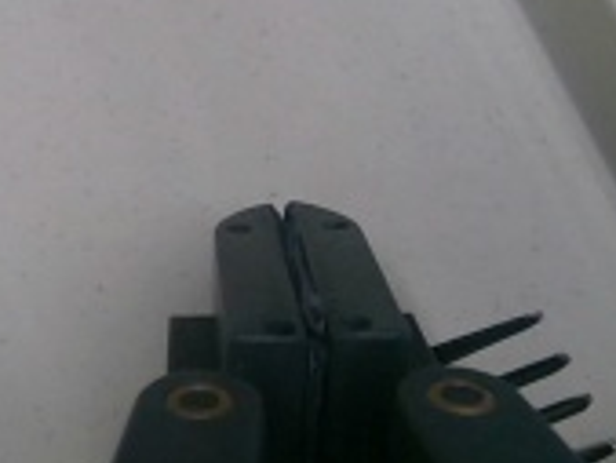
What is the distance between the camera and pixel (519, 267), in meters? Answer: It's about 0.12 meters away.
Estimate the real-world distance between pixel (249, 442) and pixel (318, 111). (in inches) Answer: Close to 3 inches.
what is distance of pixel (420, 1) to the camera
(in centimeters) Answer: 13 centimeters, roughly.
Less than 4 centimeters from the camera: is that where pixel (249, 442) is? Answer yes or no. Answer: No.
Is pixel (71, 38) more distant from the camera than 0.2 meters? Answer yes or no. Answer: No.
